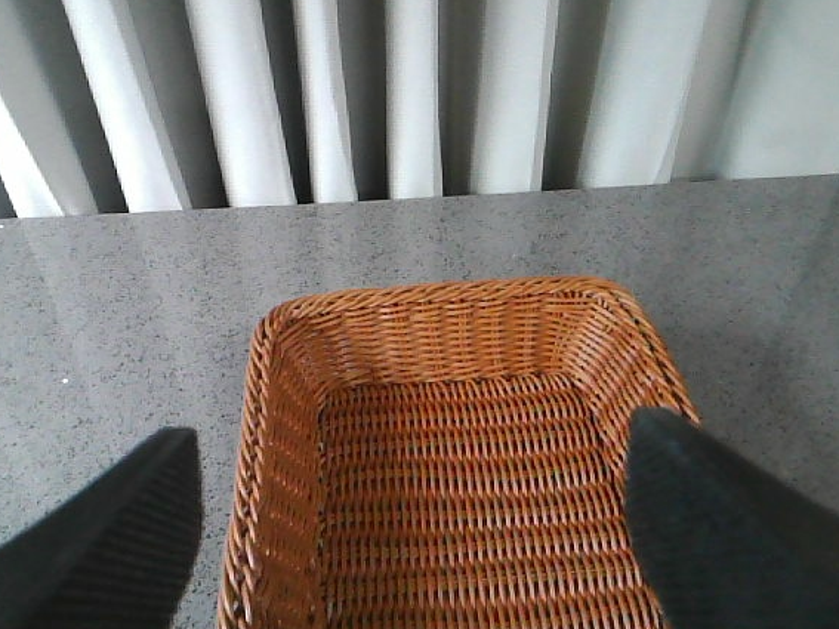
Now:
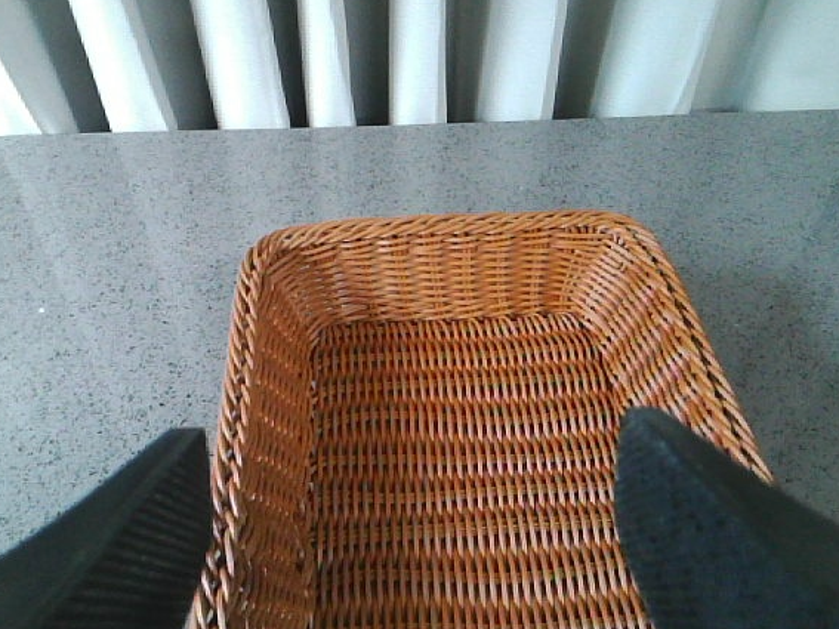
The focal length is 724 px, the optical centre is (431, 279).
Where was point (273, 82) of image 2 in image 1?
[280, 163]
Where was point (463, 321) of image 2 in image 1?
[462, 383]
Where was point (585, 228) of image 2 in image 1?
[572, 293]
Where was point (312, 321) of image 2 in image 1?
[320, 386]
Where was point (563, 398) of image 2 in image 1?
[556, 454]
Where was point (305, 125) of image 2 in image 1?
[310, 201]
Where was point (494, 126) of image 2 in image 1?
[487, 198]
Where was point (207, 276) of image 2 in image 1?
[221, 345]
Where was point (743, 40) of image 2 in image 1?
[715, 115]
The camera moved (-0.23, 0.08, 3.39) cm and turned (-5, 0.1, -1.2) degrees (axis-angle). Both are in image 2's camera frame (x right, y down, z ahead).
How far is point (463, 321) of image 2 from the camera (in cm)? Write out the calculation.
Match in image 1: (462, 383)
Lens distortion: small
Without the rotation = (462, 383) rotated by (5, -0.1, 1.2) degrees = (459, 320)
Parallax in x = 459 − 463 = -4 px, too small to triangulate
Depth by eye ≈ 45.6 cm
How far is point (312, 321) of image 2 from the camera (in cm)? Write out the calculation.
Match in image 1: (320, 386)
Lens distortion: small
Without the rotation = (320, 386) rotated by (5, -0.1, 1.2) degrees = (318, 320)
Parallax in x = 318 − 312 = 6 px, too small to triangulate
Depth by eye ≈ 44.8 cm
